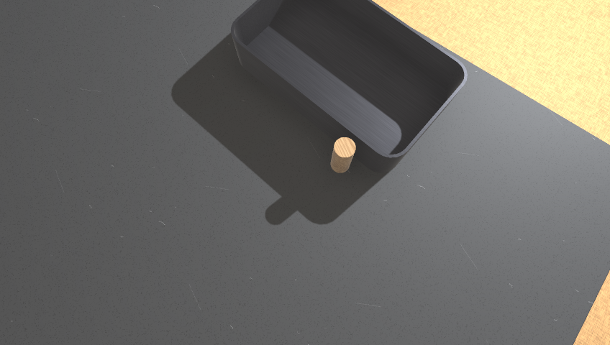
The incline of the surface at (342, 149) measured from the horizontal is 0 degrees.
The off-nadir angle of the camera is 17 degrees.
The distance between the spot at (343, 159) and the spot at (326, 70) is 6 inches.
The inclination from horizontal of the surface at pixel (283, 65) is 0 degrees.
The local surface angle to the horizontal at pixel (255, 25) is 90 degrees.
